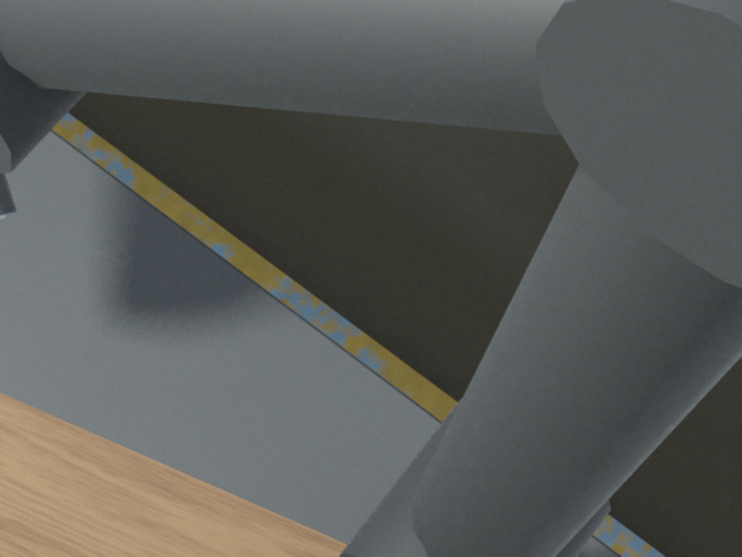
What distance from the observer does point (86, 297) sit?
3.202 feet

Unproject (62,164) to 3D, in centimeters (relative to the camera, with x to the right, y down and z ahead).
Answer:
(-17.6, -6.5, 101.1)

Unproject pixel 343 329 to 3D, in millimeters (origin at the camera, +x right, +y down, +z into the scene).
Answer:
(-31, 57, 1987)

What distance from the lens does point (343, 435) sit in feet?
3.09

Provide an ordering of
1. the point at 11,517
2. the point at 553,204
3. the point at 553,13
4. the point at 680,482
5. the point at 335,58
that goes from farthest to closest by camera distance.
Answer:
the point at 680,482
the point at 553,204
the point at 11,517
the point at 335,58
the point at 553,13

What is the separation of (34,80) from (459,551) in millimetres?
256

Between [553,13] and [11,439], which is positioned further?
[11,439]

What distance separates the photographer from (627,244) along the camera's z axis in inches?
15.57

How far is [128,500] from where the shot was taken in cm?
92.6

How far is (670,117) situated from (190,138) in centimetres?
159.7

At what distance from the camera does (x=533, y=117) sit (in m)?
0.37

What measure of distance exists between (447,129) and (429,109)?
3.502 ft

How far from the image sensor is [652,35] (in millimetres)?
301

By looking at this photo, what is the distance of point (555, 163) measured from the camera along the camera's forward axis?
1.38 meters

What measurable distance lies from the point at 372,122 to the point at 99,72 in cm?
106.7

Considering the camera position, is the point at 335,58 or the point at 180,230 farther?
the point at 180,230

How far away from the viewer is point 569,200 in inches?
16.96

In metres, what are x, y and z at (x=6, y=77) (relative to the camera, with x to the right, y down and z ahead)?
(-0.107, -0.059, 0.522)

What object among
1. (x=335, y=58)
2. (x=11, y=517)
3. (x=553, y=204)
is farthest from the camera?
(x=553, y=204)

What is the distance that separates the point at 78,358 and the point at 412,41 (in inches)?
24.08

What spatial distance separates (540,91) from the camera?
0.36 m

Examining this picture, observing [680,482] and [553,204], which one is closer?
[553,204]

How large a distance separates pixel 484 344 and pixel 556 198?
37.2 cm
